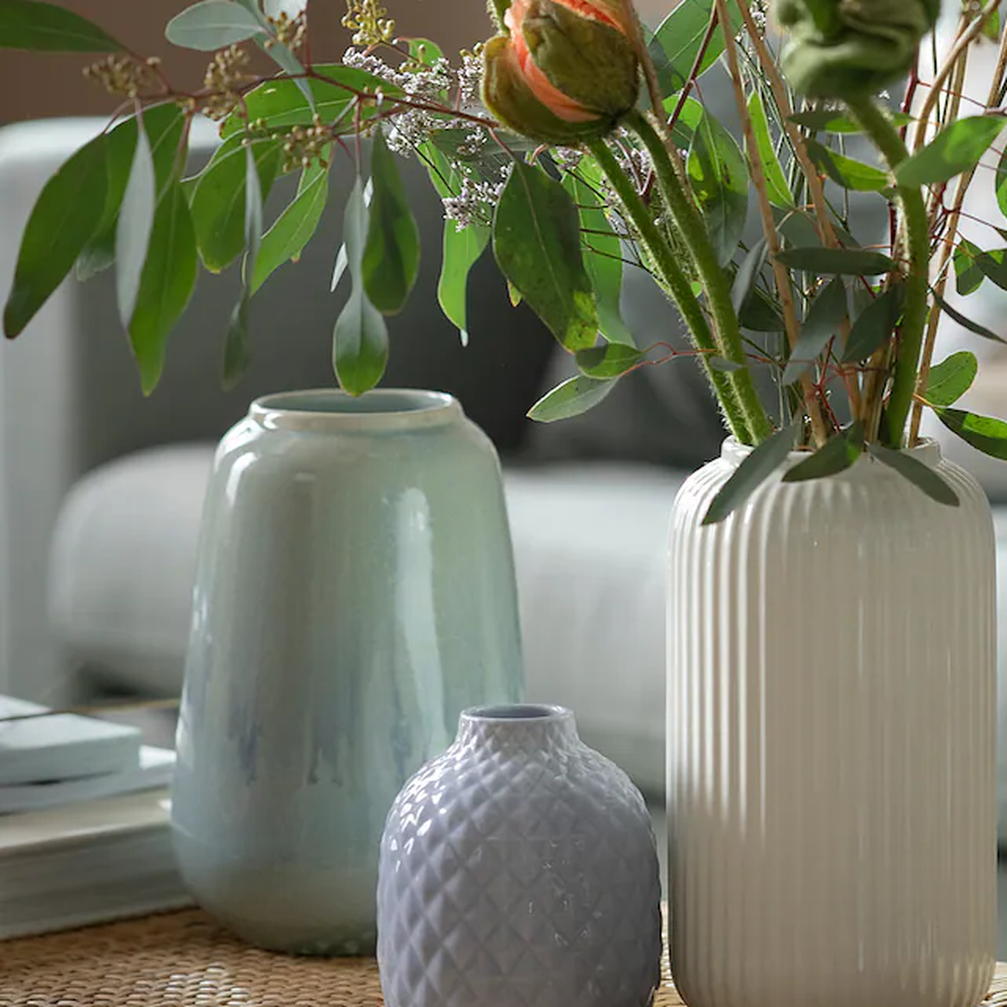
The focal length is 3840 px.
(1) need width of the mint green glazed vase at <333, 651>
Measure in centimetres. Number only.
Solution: 12.4
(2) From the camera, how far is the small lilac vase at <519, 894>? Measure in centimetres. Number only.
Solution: 127.7
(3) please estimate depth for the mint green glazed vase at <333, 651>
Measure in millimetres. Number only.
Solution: 1423
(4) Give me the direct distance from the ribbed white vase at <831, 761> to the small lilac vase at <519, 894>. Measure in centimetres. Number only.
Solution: 11.4
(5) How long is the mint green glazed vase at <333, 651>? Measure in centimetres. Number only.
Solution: 21.3
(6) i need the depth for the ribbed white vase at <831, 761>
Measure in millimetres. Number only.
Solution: 1263
